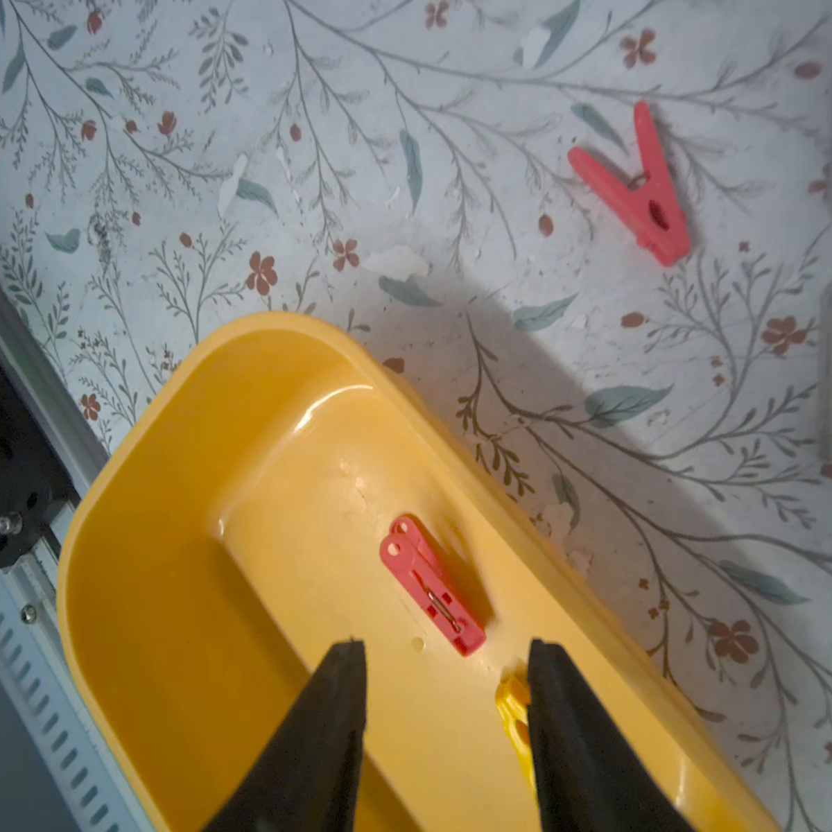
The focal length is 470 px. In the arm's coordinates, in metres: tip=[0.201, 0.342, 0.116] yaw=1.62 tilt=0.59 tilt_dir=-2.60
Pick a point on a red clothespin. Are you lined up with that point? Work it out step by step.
Red clothespin: at (432, 582)
Going straight down, the gripper lands at: (519, 553)
Offset right in the image: about -0.033 m
Offset up in the image: about -0.010 m
Image right, in the arm's axes = (cos(yaw), sin(yaw)) = (cos(1.62), sin(1.62)) = (-0.049, 0.999)
Image up, in the arm's axes = (-sin(yaw), cos(yaw)) = (-0.999, -0.049)
Move = offset right * image right + offset up * image up = -0.033 * (-0.049, 0.999) + (-0.010) * (-0.999, -0.049) = (0.012, -0.032) m
New position = tip + move = (0.201, 0.342) + (0.012, -0.032) = (0.213, 0.310) m
Distance to move = sqrt(0.012^2 + (-0.032)^2) = 0.034 m
Lined up (within 0.02 m)? 0.034 >= 0.02, so no
